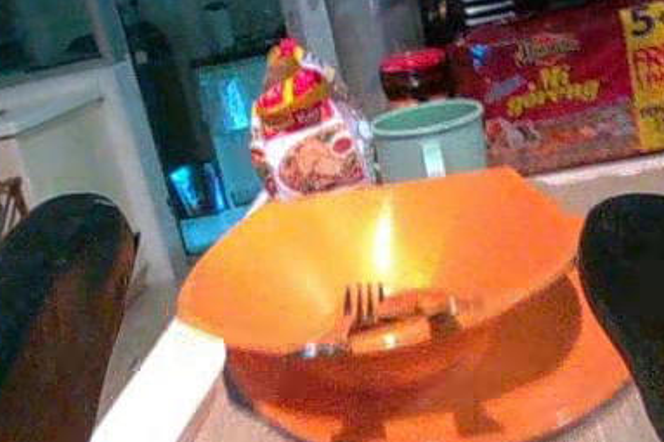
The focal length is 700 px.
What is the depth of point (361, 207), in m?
0.414
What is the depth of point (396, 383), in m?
0.303
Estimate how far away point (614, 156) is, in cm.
54.2
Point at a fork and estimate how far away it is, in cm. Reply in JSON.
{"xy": [363, 297], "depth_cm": 38.4}
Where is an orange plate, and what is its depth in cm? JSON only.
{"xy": [546, 368], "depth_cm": 29.7}
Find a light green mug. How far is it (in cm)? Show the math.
Pixel: (423, 141)
Edge pixels: (375, 147), (482, 132)
Apparent size = √((482 - 375)² + (147 - 132)²) = 108 px
True size ≈ 7.3 cm
Depth = focal length × true size / apparent size = 700 × 7.3 / 108 = 47.3 cm
